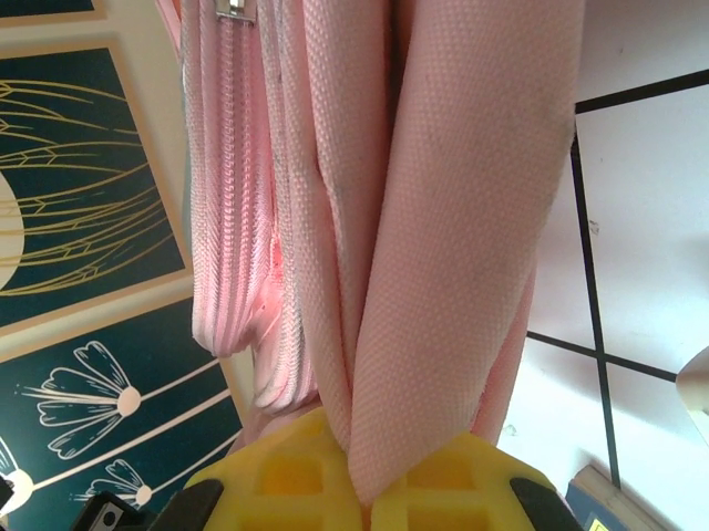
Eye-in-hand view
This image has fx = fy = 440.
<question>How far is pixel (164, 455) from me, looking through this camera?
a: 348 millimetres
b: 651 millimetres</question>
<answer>b</answer>
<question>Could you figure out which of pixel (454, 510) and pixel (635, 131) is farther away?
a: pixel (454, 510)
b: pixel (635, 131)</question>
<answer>b</answer>
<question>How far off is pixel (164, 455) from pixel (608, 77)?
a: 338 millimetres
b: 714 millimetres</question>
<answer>b</answer>
